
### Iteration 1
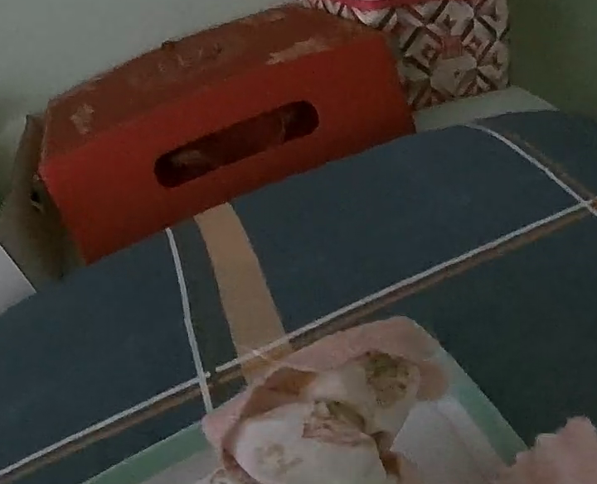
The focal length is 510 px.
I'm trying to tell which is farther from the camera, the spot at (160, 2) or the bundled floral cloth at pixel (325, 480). the spot at (160, 2)
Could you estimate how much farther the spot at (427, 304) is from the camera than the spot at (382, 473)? 14.8 cm
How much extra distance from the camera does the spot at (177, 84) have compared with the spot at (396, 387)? 35.6 cm
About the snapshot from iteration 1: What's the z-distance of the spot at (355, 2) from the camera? 50.2 cm

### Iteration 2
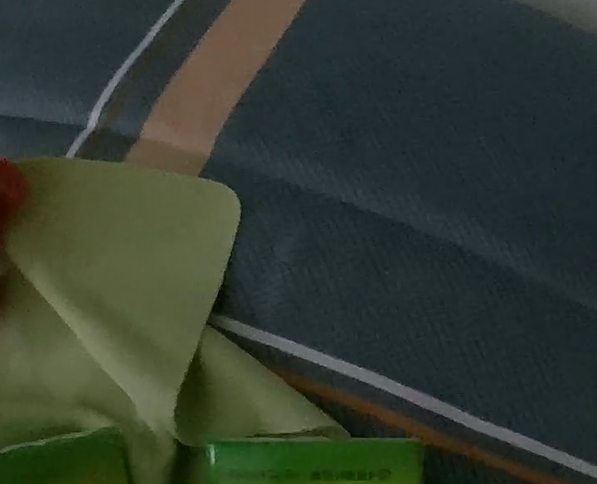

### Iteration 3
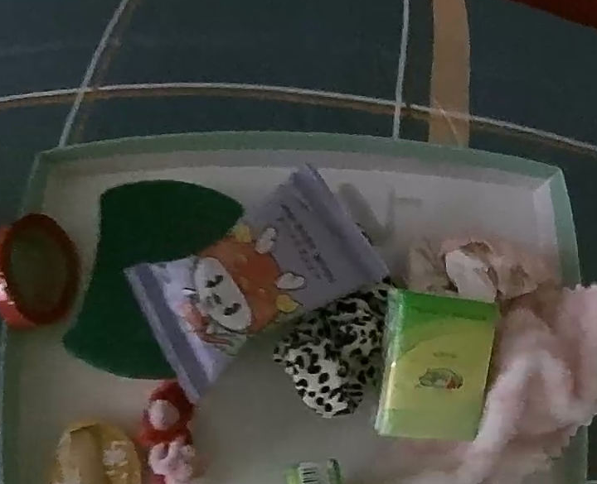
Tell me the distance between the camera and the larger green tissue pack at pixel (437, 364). 20.7 cm
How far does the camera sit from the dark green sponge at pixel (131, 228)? 24.4 cm
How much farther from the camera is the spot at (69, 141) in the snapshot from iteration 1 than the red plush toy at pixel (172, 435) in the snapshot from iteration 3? 21.6 cm
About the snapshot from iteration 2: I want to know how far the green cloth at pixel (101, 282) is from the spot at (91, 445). 4.5 cm
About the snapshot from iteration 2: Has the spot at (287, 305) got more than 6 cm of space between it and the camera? yes
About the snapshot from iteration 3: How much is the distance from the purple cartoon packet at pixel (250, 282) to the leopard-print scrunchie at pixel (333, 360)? 4.8 cm
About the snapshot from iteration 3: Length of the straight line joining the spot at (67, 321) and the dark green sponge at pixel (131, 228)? 6.4 cm
